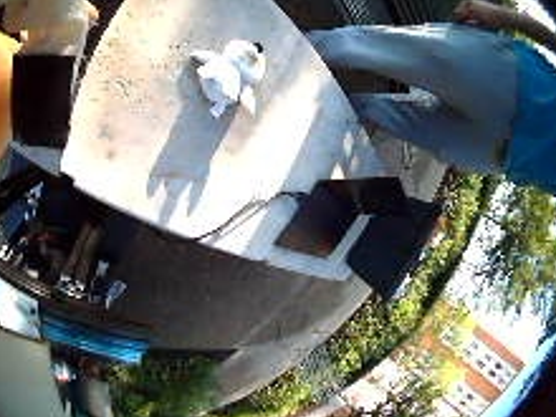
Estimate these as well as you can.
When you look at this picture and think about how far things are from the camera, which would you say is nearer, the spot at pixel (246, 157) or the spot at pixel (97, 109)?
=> spot at pixel (97, 109)
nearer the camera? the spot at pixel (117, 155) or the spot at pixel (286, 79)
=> spot at pixel (117, 155)
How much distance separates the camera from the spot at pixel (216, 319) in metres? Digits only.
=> 1.496
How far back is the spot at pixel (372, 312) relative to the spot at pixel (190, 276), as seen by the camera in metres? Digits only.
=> 2.441
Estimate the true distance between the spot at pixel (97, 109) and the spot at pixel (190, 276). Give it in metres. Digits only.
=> 1.152
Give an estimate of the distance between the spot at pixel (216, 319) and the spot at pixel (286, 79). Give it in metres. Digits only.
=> 1.773
